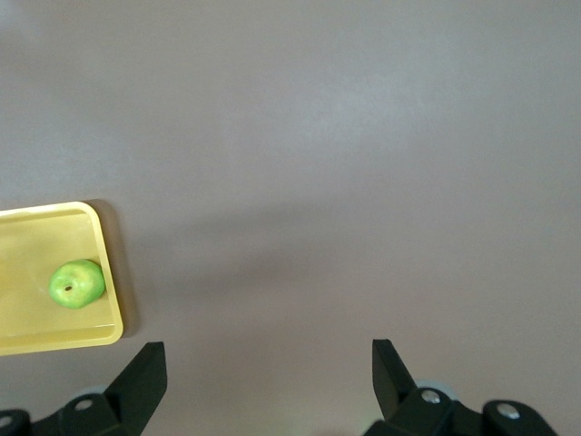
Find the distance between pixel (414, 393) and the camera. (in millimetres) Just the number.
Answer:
105
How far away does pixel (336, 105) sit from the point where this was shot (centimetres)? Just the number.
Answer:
56.6
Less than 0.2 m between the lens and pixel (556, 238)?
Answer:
no
